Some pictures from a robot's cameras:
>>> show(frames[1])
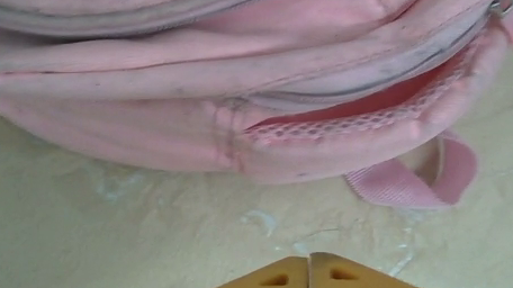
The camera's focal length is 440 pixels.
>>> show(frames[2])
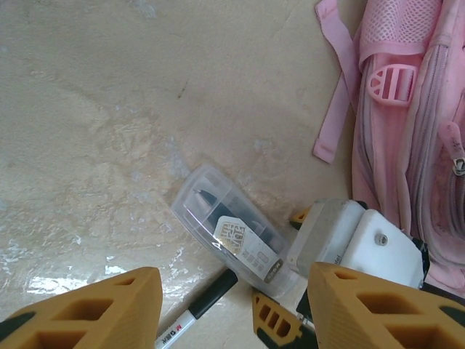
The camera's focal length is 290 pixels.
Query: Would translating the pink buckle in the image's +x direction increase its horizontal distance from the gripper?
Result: yes
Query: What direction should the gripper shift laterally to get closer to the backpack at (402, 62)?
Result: right
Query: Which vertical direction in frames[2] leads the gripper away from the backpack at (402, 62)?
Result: down
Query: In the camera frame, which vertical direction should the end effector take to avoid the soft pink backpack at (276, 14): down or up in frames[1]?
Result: down
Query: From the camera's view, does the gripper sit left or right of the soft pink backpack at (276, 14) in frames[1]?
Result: right
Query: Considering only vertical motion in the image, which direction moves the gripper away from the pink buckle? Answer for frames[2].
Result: down
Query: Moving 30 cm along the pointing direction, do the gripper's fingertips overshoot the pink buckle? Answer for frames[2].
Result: yes
